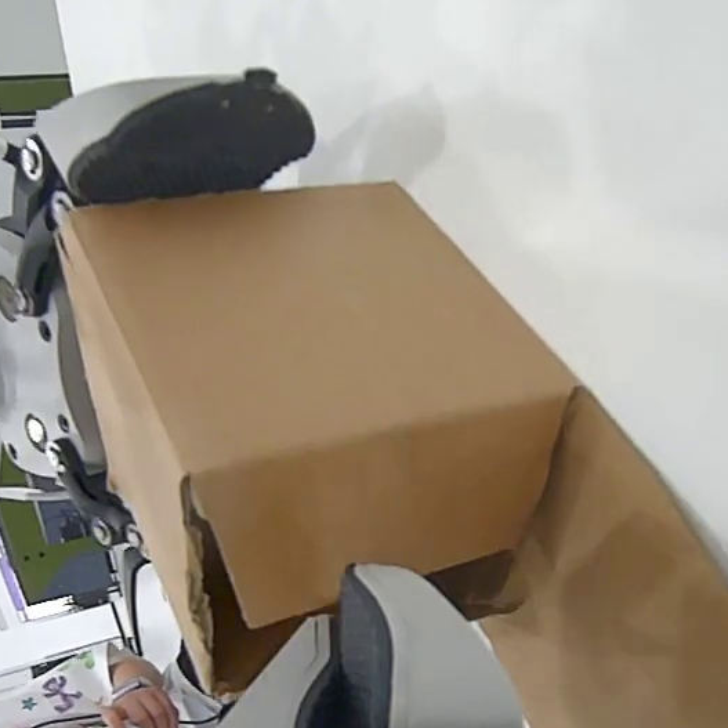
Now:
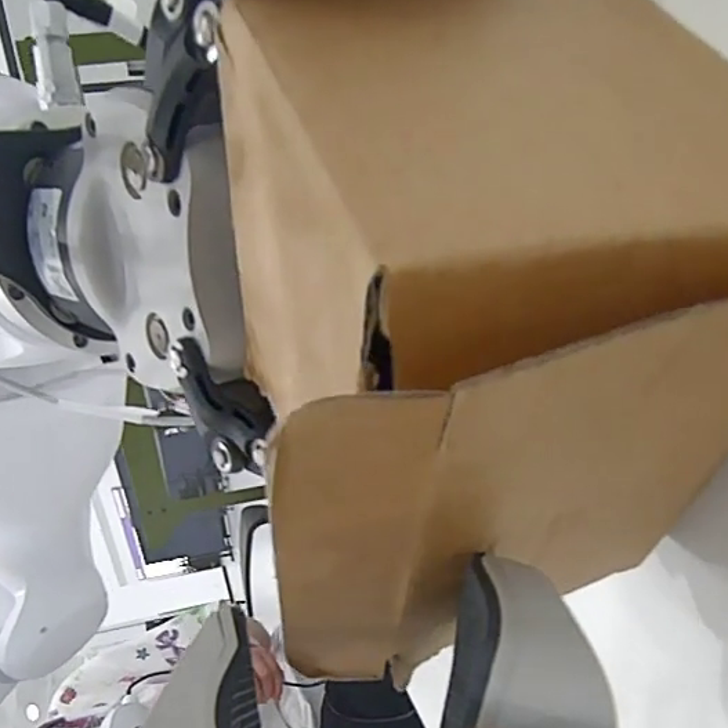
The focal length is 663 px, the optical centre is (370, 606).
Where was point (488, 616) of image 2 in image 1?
moved
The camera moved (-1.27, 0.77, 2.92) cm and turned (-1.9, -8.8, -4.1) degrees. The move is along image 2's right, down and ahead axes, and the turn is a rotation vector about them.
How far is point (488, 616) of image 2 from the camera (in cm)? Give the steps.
Match in image 1: it moved, so can't triangulate
Depth ~ 10.2 cm
